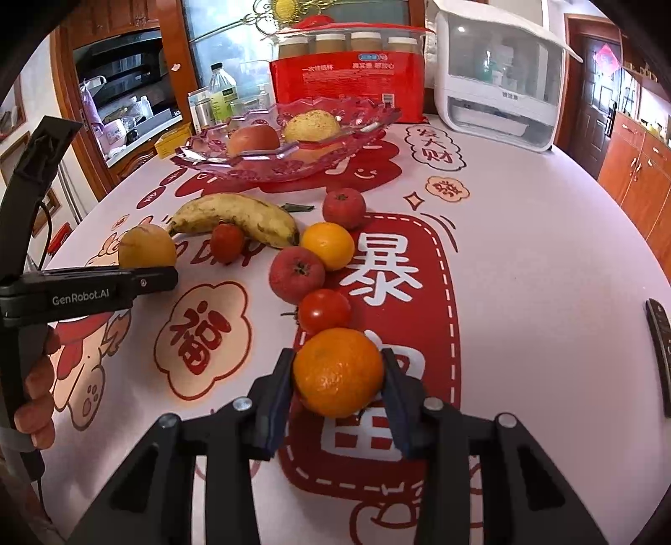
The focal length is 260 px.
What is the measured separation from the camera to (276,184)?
0.273 m

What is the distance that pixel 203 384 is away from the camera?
13.2 centimetres

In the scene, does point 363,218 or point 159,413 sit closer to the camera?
point 159,413

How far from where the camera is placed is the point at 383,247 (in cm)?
19.1

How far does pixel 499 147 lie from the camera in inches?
13.51

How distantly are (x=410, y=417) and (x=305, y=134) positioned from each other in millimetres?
308

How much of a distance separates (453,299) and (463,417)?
0.100m

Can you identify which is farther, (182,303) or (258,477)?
(182,303)

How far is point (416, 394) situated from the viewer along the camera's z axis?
0.280 ft

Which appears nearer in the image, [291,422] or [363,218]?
[291,422]

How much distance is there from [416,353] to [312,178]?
224mm

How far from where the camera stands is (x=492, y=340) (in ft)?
0.439

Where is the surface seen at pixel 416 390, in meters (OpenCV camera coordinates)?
(0.030, 0.038, 0.087)

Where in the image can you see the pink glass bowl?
(336, 138)

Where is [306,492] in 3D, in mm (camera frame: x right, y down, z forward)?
(-14, 97, 93)

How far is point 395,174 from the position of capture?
268 mm

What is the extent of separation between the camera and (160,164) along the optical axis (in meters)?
0.460

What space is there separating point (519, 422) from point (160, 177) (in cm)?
58.6
